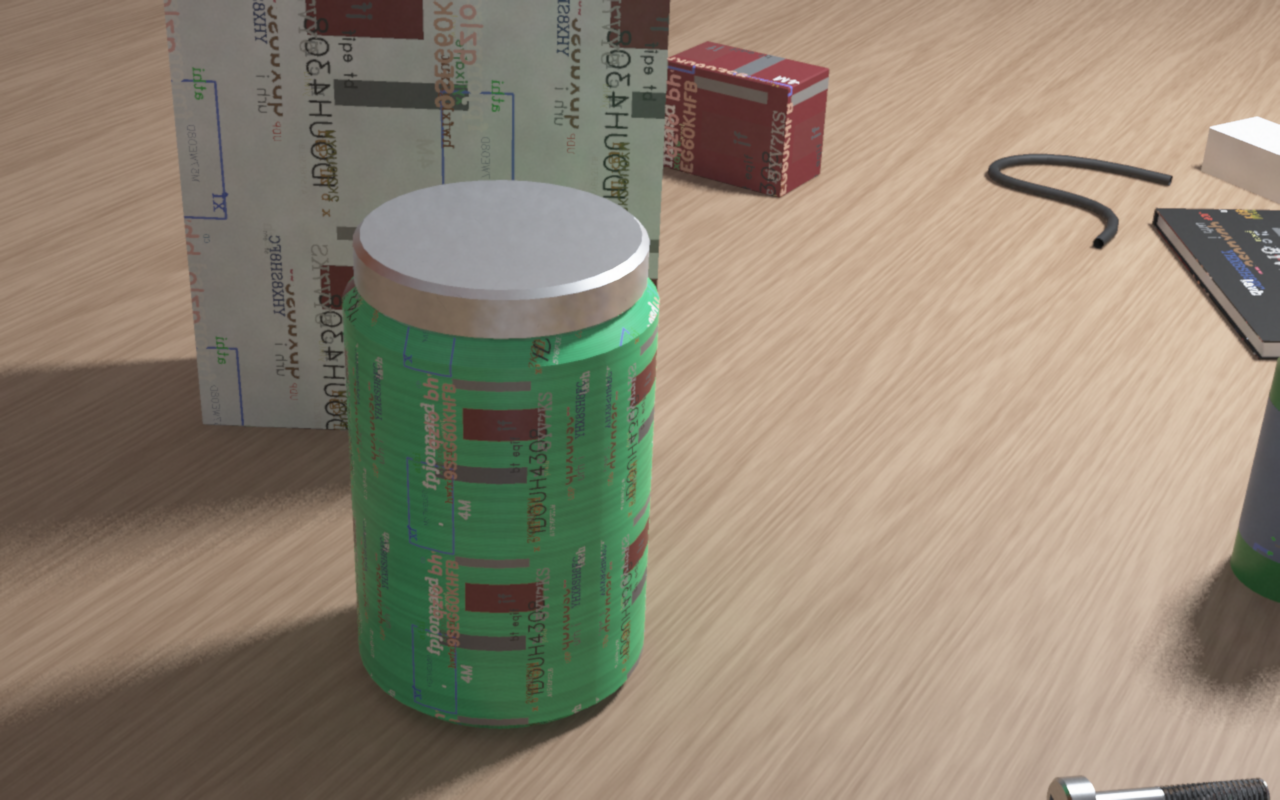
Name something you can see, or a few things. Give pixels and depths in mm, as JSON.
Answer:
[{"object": "jar", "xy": [500, 448], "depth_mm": 468}]

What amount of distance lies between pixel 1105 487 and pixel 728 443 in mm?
143

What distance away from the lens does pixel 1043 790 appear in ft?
1.656

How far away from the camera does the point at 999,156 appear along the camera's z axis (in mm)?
976

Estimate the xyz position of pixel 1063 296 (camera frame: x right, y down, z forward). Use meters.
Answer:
(0.197, -0.048, 0.811)

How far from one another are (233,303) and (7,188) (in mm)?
294

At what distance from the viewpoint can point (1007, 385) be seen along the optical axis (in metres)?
0.730

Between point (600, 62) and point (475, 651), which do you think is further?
point (600, 62)

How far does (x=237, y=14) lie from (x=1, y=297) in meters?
0.239

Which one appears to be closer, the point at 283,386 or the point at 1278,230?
the point at 283,386

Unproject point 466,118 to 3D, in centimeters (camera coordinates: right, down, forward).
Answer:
(-6.1, -9.9, 61.4)

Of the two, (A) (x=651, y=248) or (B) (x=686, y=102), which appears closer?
(A) (x=651, y=248)

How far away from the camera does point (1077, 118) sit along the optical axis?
103.9cm

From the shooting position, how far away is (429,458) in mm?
473

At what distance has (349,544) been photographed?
60.5cm

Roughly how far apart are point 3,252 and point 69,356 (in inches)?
4.69

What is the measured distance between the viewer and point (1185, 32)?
1212mm

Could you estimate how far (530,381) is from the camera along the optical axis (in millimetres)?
460
